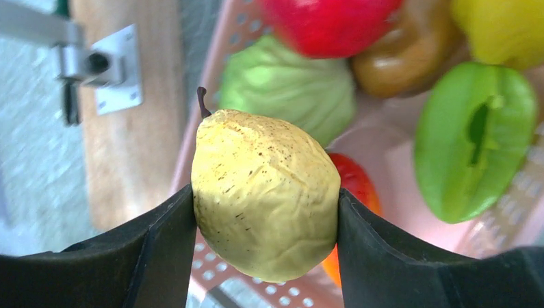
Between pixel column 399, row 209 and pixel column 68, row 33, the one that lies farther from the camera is pixel column 68, row 33.
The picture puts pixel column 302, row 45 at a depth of 6 inches.
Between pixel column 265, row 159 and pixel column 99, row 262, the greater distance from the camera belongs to pixel column 265, row 159.
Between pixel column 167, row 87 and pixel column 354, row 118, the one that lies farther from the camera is pixel column 167, row 87.
